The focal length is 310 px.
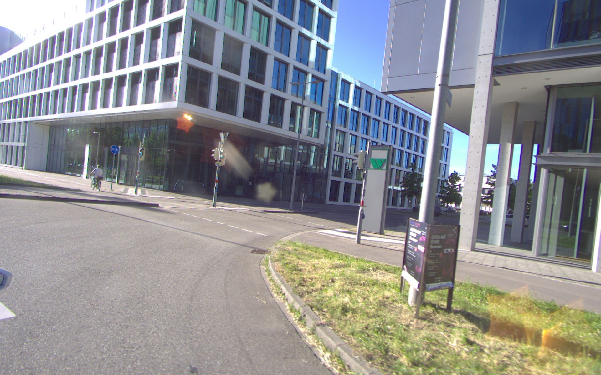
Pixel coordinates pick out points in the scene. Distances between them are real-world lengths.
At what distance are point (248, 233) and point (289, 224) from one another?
449 cm

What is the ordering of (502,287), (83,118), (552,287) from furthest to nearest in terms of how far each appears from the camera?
(83,118)
(552,287)
(502,287)

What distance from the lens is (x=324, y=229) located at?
14.3m

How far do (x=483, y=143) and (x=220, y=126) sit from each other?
22524 millimetres

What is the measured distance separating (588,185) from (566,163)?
2.06 metres

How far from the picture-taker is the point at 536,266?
10.2 meters

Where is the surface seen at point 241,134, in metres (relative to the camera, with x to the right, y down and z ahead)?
(-6.29, -6.19, 32.25)

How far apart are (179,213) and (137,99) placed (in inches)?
769

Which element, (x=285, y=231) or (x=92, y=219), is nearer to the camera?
(x=92, y=219)

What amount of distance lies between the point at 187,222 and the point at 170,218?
2.64 feet

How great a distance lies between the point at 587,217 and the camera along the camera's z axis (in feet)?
42.7

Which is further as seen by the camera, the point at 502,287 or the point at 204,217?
the point at 204,217

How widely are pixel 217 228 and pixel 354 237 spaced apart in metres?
5.47

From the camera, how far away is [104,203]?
41.2 feet

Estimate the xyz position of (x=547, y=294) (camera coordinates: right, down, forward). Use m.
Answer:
(5.48, 2.13, 6.90)

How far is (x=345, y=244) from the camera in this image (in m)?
10.5

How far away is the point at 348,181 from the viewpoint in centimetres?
4519

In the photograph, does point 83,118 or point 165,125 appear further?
point 83,118

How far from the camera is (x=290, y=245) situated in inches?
344

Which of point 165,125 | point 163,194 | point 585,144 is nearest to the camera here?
point 585,144

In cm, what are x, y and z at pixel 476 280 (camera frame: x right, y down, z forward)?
(422, 198, 746)

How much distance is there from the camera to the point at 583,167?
11982mm

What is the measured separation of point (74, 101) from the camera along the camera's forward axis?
3528 cm
